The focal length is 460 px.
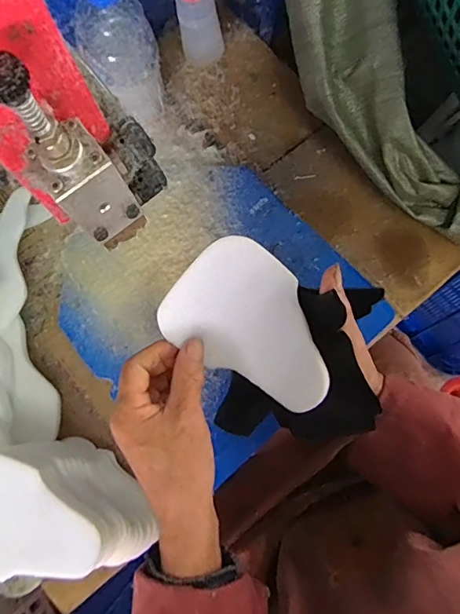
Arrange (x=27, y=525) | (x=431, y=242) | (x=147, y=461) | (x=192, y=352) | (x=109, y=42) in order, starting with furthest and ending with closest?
(x=431, y=242)
(x=109, y=42)
(x=27, y=525)
(x=192, y=352)
(x=147, y=461)

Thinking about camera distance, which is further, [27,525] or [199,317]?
[27,525]

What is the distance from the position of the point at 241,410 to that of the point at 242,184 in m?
0.297

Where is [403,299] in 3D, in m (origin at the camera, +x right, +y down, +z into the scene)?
(0.197, -0.008, 0.524)

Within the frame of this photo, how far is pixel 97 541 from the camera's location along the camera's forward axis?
1.328 ft

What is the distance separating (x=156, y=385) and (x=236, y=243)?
14.2 cm

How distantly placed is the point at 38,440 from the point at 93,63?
40.3cm

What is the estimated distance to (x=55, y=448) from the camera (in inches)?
18.08

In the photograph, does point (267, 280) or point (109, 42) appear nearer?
point (267, 280)

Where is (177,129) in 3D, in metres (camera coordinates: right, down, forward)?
(-0.067, -0.227, 0.592)

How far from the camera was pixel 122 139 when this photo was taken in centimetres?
26.3

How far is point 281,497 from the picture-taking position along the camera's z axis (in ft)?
1.809

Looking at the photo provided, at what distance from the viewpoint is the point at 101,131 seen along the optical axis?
25.8 centimetres

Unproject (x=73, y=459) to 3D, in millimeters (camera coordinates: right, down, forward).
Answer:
(-154, 150, 455)

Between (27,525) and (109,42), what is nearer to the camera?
(27,525)

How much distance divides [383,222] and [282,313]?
0.272 m

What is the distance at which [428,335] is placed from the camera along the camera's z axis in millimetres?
1109

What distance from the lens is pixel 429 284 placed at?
52.5cm

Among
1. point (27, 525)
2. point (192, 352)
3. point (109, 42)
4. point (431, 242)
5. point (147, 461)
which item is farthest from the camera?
point (431, 242)

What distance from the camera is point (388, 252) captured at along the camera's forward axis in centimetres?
53.9

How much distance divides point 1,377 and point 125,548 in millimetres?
214

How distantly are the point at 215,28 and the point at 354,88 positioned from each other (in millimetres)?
203

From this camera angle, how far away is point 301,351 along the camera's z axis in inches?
13.45
